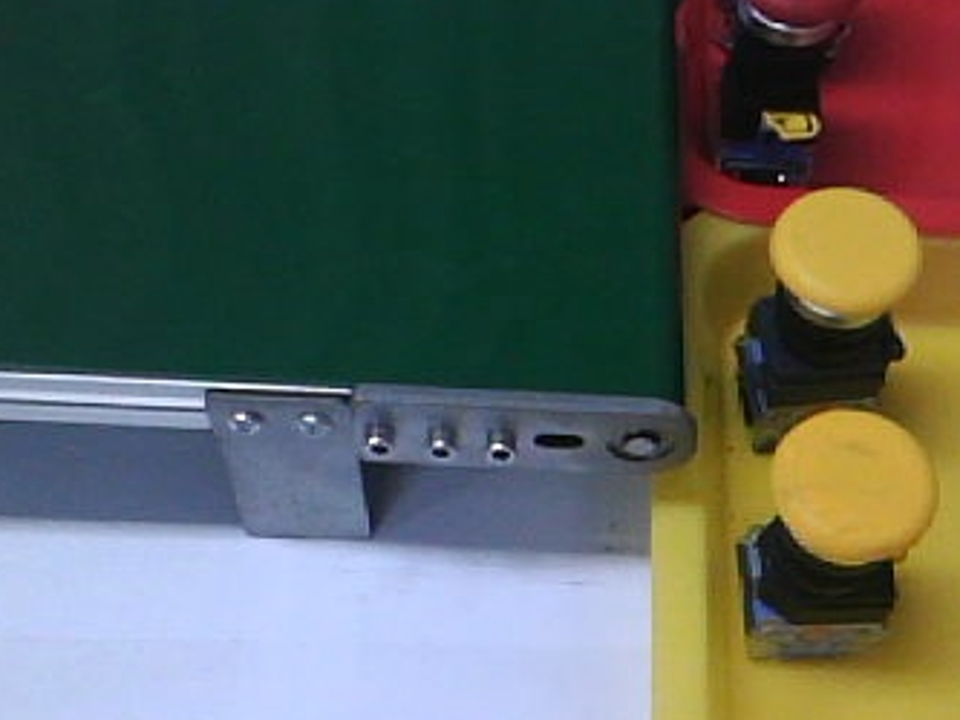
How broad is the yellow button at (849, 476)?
3.6cm
